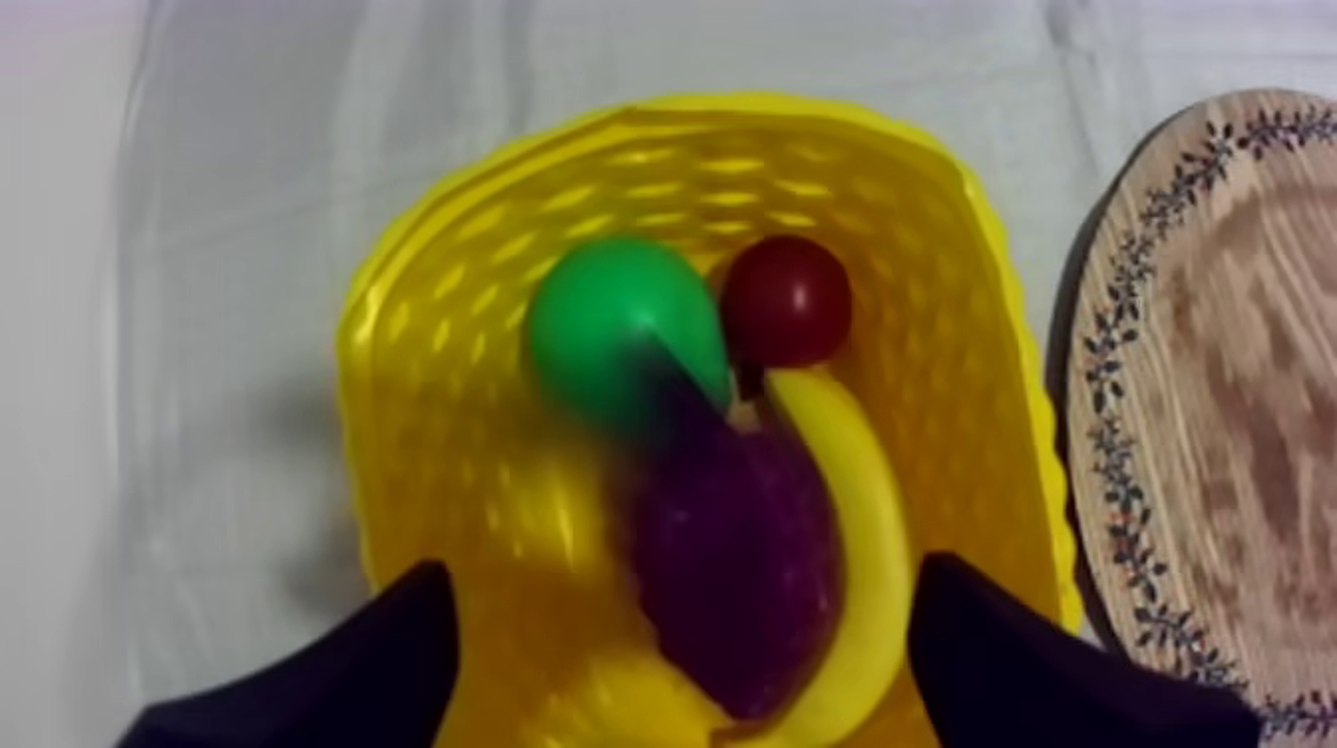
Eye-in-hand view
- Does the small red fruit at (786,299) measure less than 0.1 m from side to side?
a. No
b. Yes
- b.
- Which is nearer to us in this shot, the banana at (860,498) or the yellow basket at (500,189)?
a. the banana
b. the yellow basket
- b.
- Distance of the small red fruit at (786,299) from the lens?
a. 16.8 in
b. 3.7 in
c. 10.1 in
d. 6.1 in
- c.
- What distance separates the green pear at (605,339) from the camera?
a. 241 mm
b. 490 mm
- a.
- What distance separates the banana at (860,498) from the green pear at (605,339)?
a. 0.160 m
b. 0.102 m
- b.
